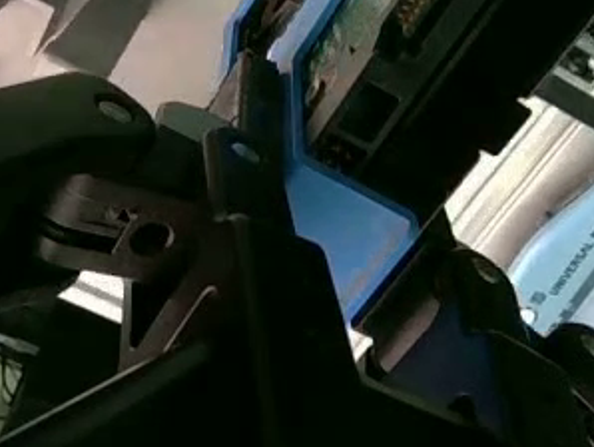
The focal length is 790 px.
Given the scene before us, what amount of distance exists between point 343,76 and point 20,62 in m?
0.389

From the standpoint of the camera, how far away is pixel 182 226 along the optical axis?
11.3cm

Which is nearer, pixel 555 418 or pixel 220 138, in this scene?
pixel 555 418

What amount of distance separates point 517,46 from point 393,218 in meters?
0.035

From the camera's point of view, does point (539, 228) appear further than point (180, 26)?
Yes

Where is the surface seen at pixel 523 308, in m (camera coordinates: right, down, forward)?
(0.150, 0.056, 0.534)

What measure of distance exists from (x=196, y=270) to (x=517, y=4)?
67mm

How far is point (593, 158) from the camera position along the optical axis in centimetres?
51.6

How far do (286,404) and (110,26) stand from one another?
0.359 metres

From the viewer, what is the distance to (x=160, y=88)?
484 millimetres

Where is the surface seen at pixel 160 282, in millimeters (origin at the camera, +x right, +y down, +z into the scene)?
(-20, 8, 115)

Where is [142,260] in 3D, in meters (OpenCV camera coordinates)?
(-0.022, 0.005, 0.112)

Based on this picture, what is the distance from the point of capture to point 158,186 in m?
0.110

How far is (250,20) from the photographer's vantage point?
0.723ft

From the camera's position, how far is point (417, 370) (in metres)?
0.125

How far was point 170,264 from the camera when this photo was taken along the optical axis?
114 millimetres

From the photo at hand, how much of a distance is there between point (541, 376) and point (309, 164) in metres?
0.051

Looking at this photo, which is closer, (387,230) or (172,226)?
(172,226)

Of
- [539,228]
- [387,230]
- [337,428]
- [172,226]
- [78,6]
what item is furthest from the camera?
[539,228]

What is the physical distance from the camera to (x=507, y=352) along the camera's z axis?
0.106 metres

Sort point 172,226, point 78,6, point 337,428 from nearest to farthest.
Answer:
point 337,428 < point 172,226 < point 78,6

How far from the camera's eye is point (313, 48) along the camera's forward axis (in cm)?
15.9

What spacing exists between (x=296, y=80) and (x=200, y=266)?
0.210 ft
